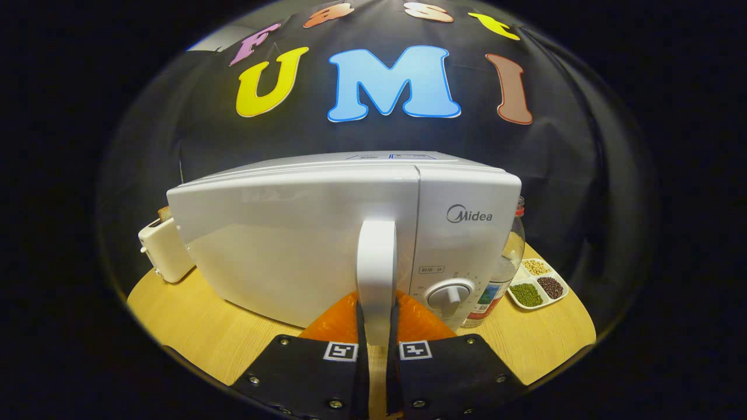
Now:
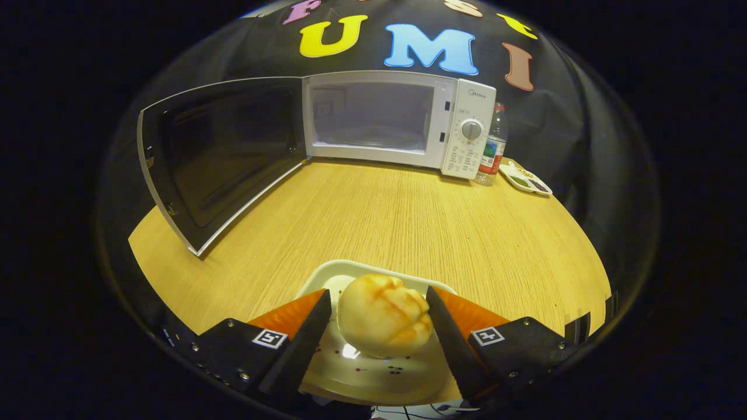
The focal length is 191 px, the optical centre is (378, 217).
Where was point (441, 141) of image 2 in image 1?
hidden
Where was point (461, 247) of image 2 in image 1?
out of view
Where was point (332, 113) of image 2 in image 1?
hidden
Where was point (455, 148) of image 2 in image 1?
hidden
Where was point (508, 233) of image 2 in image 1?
out of view
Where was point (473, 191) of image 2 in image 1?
hidden
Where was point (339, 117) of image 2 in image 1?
hidden
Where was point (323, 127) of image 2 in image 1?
hidden
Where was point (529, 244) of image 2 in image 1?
out of view
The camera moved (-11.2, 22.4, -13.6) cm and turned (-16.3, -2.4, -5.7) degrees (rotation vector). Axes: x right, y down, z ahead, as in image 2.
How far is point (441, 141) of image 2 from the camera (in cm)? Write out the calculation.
Same point in image 1: hidden, so can't triangulate
Depth ≈ 32.7 cm
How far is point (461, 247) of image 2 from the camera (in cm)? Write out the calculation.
Same point in image 1: out of view, so can't triangulate
Depth ≈ 22.9 cm
